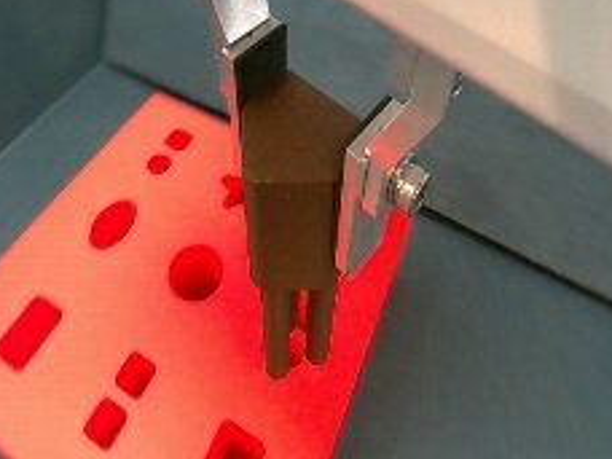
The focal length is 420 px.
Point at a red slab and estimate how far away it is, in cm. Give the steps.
Location: (111, 355)
Edges: (1, 259), (335, 442)
Span in the image = sqrt((335 - 1)**2 + (442 - 259)**2) = 381 px
Actual span ~ 22.9 cm
Distance from the camera = focal length * actual span / span in the image = 420 * 22.9 / 381 = 25.2 cm
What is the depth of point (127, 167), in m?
0.315
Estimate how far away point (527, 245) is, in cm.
34.1
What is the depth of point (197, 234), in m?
0.285
